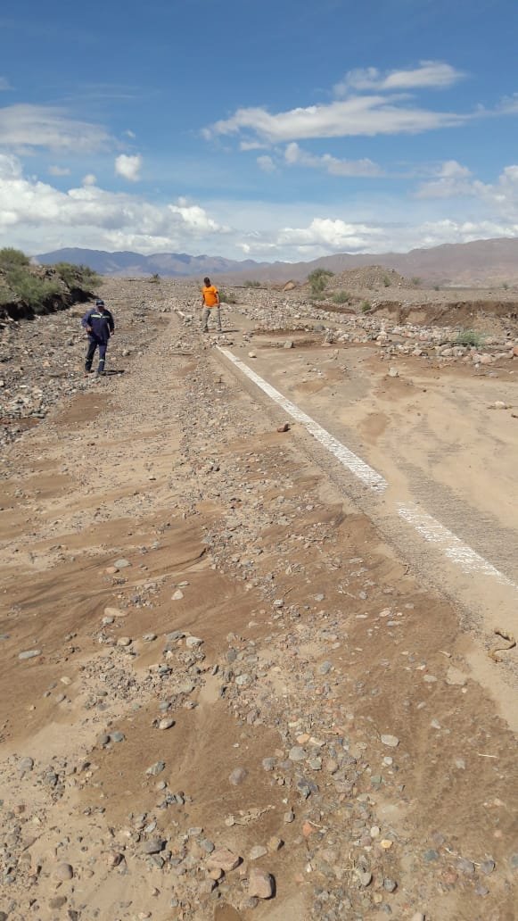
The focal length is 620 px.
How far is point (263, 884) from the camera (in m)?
2.080
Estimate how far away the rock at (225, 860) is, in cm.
218.2
